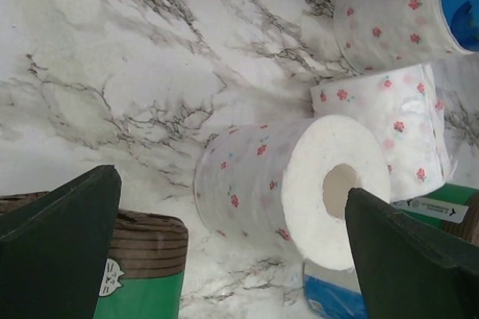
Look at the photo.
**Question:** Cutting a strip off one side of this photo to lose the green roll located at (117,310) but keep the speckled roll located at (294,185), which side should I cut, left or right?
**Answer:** Left.

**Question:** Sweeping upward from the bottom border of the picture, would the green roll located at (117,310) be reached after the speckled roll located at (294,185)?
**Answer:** No.

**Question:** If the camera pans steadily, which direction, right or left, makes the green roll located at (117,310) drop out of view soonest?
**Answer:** Right.

